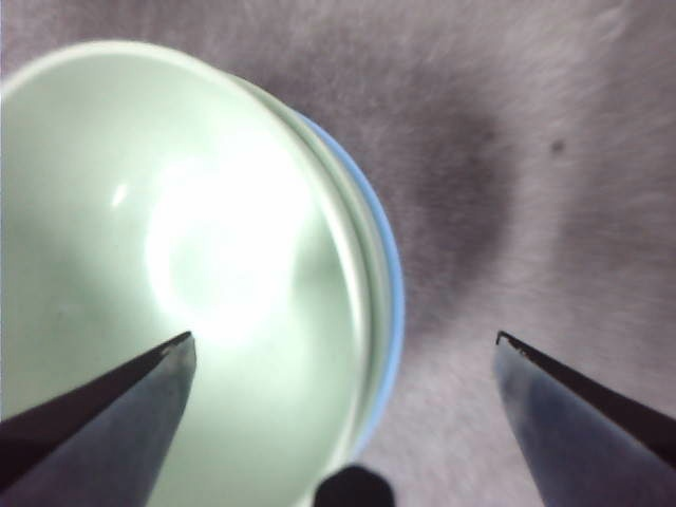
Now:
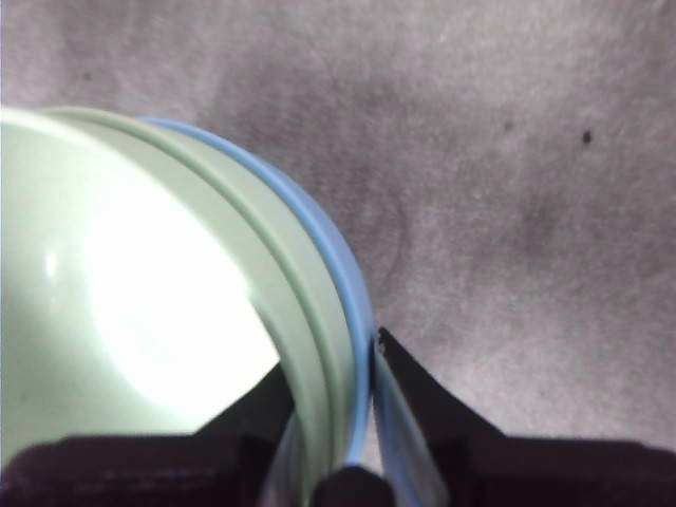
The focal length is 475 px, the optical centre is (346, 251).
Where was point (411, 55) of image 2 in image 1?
[406, 70]
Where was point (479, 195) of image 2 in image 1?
[465, 196]
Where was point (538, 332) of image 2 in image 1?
[515, 319]
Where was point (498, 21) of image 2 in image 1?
[484, 43]
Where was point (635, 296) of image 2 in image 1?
[600, 287]
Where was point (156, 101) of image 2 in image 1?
hidden
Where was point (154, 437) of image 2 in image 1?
on the gripper
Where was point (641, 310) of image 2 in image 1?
[606, 299]
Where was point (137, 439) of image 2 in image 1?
on the gripper
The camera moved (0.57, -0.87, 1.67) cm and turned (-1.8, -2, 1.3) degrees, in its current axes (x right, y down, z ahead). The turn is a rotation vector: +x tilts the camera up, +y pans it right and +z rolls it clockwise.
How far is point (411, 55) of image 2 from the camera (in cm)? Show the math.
Match in image 1: (406, 70)
Lens distortion: small
Without the rotation = (406, 70) rotated by (1.8, 2, -1.3) degrees = (419, 50)
Disparity in x = 419 - 411 = 8 px, too small to triangulate
Depth ≈ 16.9 cm
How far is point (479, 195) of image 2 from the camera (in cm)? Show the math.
Match in image 1: (465, 196)
Lens distortion: small
Without the rotation = (465, 196) rotated by (1.8, 2, -1.3) degrees = (482, 177)
Disparity in y = 177 - 195 = -18 px
Pixels from centre = 177 - 251 = -74 px
Depth = (focal length · move down - pixels from centre · move ahead) / disparity = (475 · (-0.87) - (-74) · 1.67) / (-18) = (-413.25 - (-123.58)) / (-18) = -289.67 / (-18) = 16.1 cm
